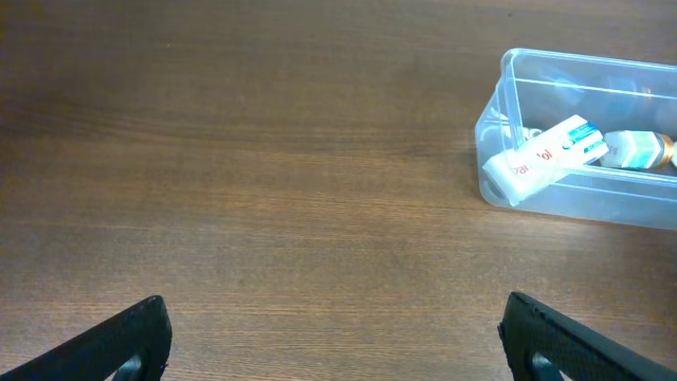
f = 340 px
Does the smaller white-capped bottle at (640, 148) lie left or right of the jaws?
right
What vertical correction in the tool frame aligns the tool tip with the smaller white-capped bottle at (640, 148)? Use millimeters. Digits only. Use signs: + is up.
-43
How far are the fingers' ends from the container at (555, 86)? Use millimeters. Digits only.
365
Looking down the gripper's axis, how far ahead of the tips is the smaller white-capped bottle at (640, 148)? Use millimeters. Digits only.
266
